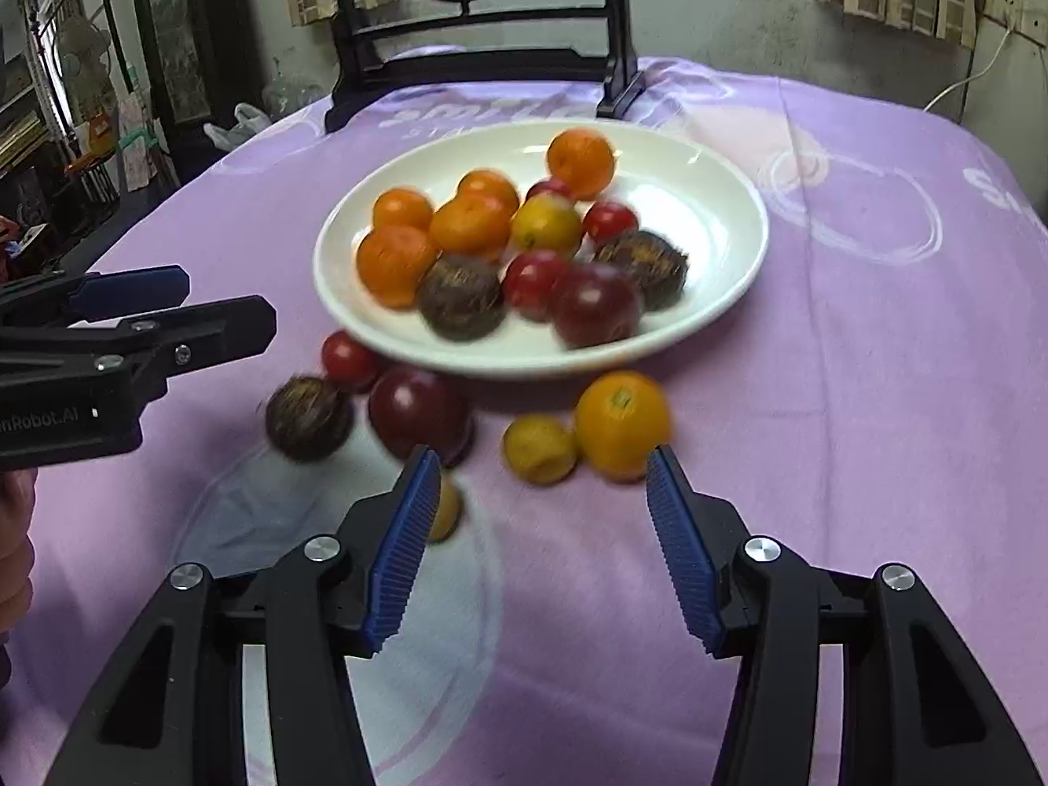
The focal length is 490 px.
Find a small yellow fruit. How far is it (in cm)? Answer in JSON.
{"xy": [540, 449], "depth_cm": 16.7}
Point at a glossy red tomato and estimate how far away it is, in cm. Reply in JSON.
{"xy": [352, 367], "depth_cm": 20.4}
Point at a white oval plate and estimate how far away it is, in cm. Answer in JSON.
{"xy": [688, 193], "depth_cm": 29.5}
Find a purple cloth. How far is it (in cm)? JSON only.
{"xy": [915, 388], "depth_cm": 18.1}
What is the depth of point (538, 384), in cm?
21.4
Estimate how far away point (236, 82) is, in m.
1.214
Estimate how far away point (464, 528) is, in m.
0.169
